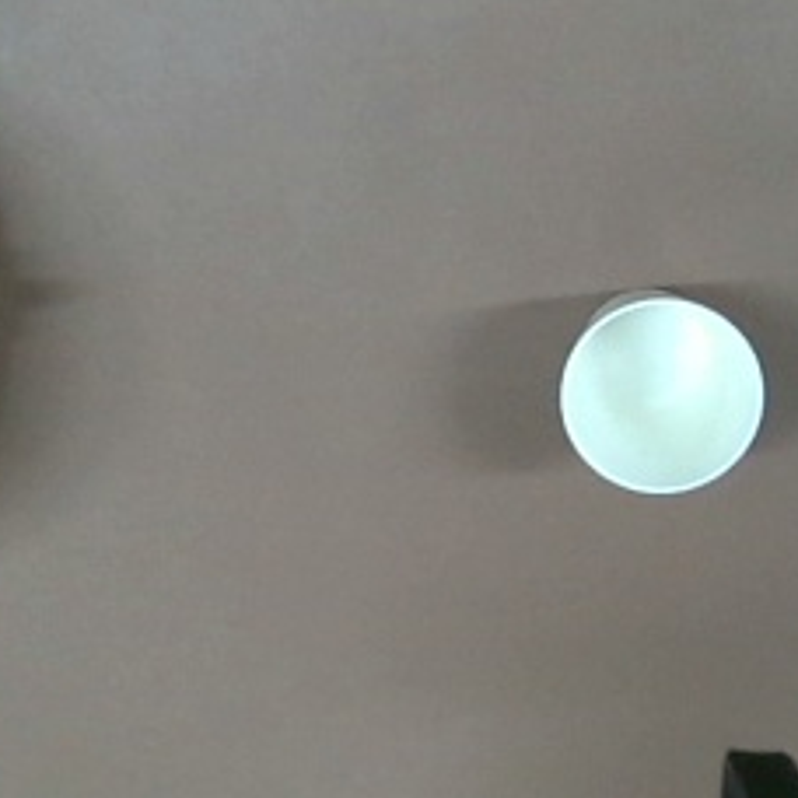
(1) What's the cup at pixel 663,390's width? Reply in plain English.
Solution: The cup at pixel 663,390 has a width of 7.7 cm.
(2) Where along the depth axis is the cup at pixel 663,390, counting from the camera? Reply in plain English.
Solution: Relative to the camera, the cup at pixel 663,390 sits at a depth of 54.2 cm.
